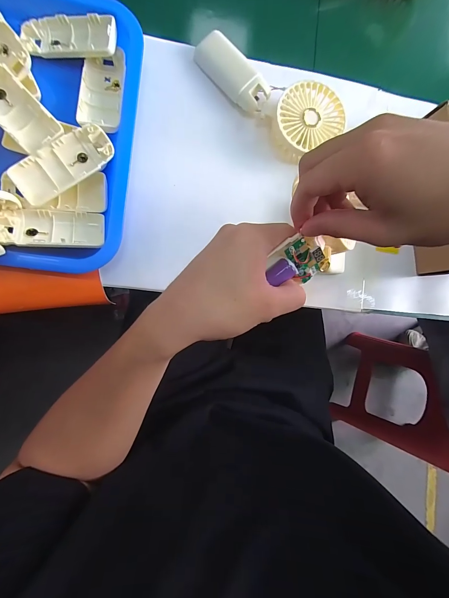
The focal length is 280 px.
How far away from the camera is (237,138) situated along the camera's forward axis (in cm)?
35.2

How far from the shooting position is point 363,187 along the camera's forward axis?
0.527 ft

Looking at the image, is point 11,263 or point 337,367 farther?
point 337,367

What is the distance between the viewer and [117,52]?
1.051 feet

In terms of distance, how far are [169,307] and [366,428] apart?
98.2 centimetres

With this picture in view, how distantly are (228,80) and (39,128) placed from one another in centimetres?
22.6

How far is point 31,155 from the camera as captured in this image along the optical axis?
0.288 metres

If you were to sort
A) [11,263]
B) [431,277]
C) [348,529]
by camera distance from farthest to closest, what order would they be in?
[431,277]
[11,263]
[348,529]

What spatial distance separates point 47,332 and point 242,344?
3.470 feet

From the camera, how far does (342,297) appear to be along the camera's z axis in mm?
376

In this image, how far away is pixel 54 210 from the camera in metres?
0.304

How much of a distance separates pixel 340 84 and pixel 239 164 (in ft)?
0.619

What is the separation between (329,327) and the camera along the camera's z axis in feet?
3.687

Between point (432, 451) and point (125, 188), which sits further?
point (432, 451)

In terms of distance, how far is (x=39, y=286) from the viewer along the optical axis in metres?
0.327

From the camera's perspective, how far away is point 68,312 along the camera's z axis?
1.305m

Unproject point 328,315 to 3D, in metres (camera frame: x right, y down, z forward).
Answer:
(0.421, 0.067, 1.125)

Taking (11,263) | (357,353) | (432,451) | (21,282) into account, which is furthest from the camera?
(357,353)

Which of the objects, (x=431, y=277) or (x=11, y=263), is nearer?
(x=11, y=263)

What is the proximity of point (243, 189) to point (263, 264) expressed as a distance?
0.646 ft

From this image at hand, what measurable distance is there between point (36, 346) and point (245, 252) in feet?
4.299

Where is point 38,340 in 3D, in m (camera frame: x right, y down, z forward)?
(-0.802, 0.179, 1.195)

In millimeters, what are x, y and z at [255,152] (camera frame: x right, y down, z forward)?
(39, -188, 356)
